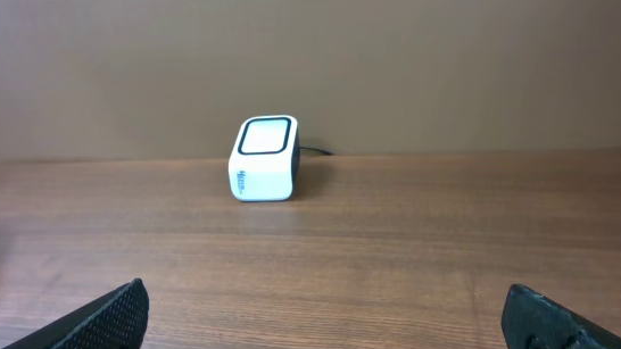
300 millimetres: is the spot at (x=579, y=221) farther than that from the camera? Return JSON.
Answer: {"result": true}
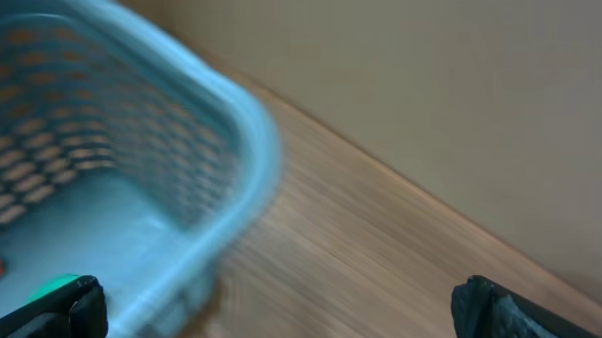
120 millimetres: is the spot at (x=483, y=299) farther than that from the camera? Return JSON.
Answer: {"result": false}
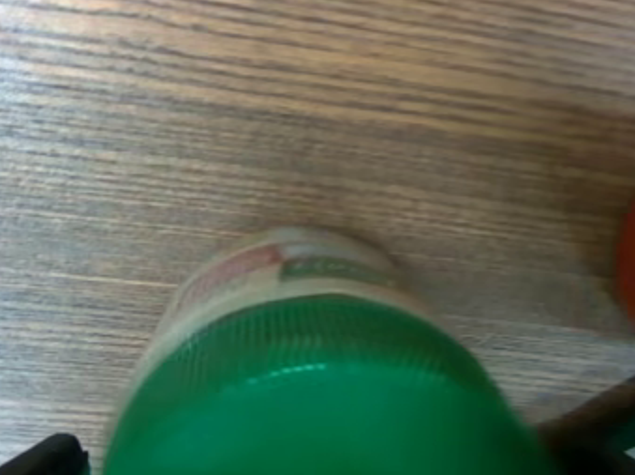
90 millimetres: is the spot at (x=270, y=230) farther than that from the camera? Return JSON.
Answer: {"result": true}
